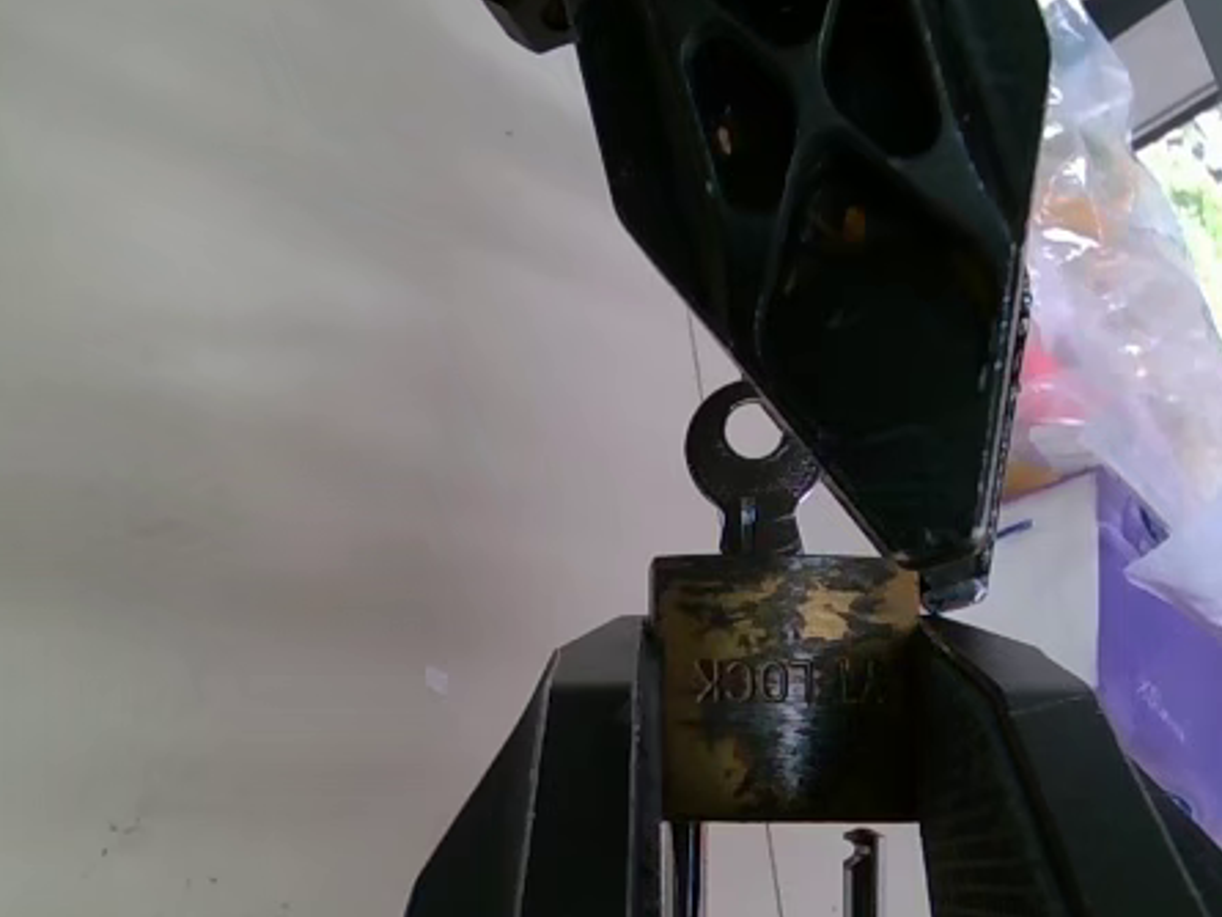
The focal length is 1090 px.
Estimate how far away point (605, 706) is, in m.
0.079
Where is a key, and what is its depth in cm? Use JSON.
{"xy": [753, 470], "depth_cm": 10.1}
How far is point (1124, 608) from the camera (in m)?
0.383
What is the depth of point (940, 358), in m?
0.085
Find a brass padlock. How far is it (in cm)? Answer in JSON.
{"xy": [781, 717], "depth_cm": 9.2}
